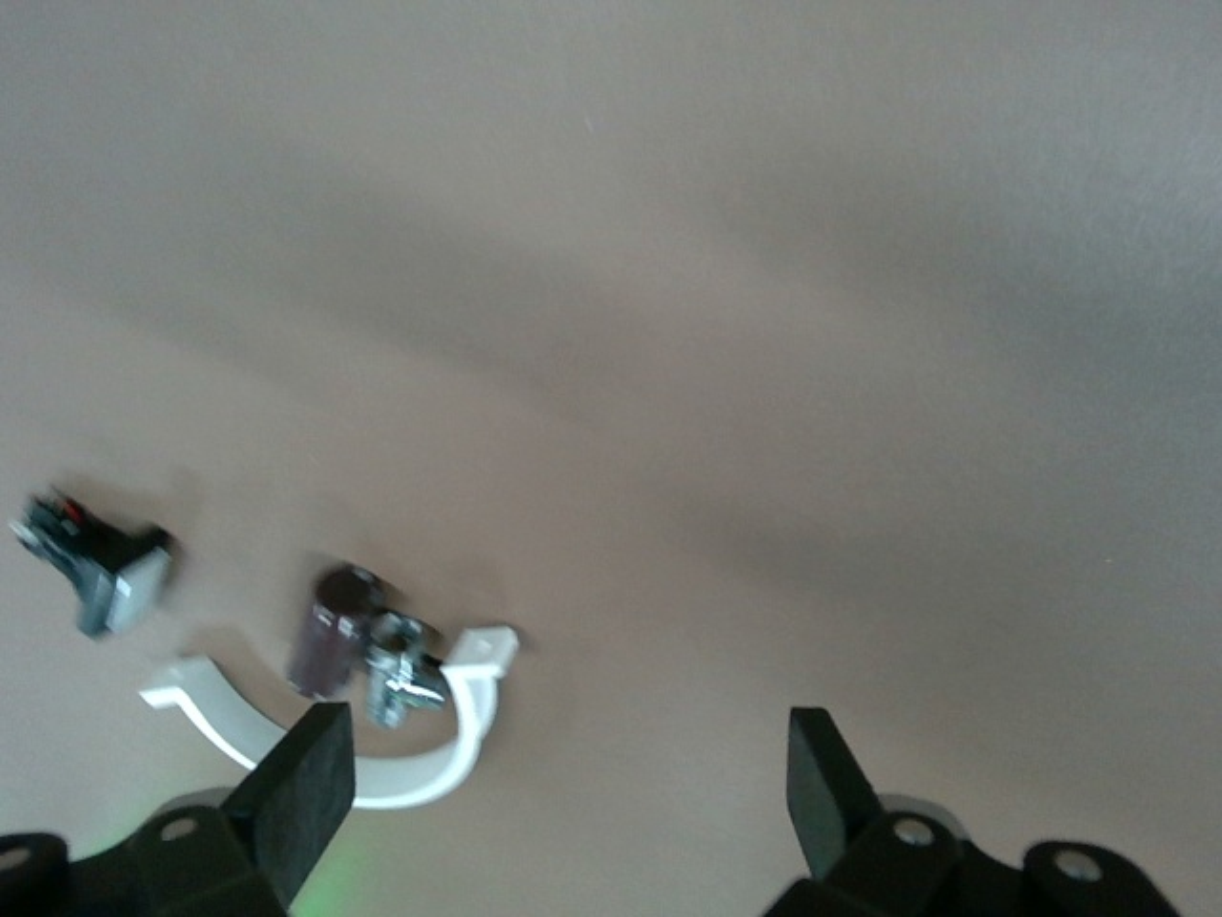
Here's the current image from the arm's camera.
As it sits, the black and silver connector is 3.1 centimeters tall.
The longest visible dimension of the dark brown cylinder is 6.5 centimeters.
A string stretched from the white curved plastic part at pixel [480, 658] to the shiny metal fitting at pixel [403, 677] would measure 4.4 centimeters.
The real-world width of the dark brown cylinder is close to 2.6 centimeters.
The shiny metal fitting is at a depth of 33.3 centimeters.
